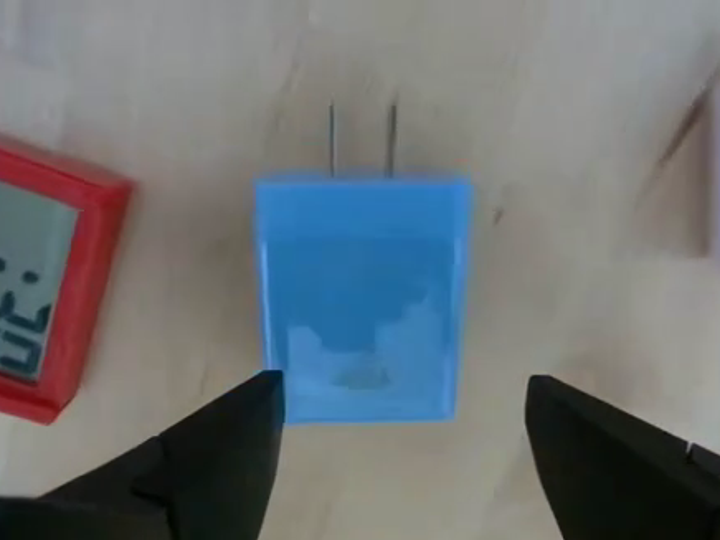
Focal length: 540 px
Q1. After a horizontal flip of this frame, like a selfie preview, where would the red block at (15, 276) appear: right or left?
A1. right

Q2. Which side of the photo is the red block at (15, 276) on, right or left?
A2. left

